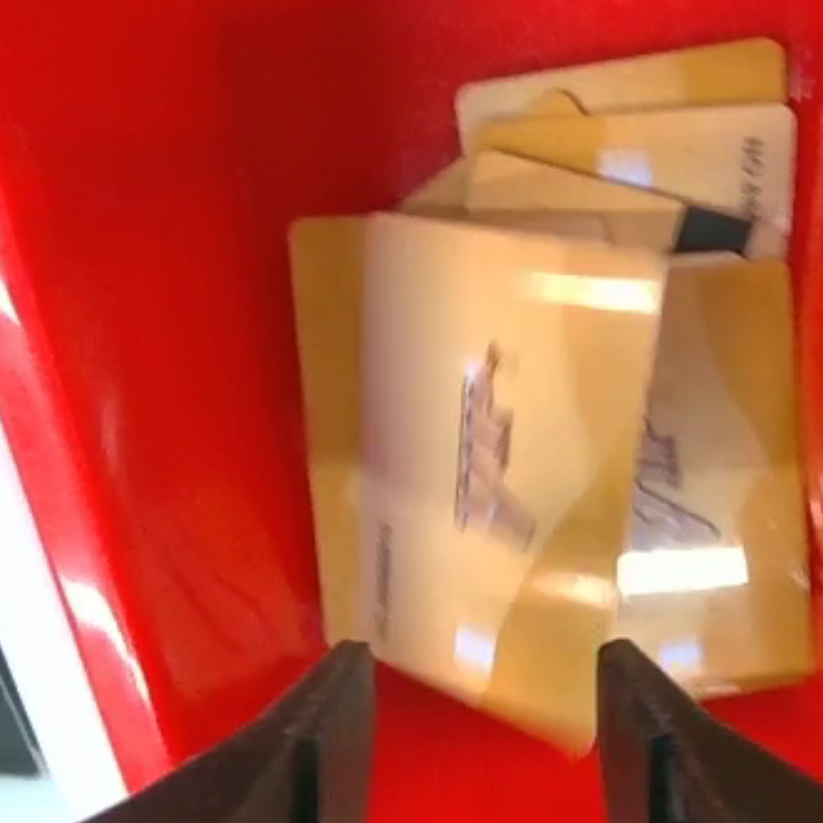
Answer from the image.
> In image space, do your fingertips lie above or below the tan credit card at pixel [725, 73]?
Below.
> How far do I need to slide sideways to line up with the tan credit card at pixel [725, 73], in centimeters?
Right 3.9 cm.
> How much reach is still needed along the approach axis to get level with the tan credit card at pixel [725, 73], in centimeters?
Around 7.8 cm.
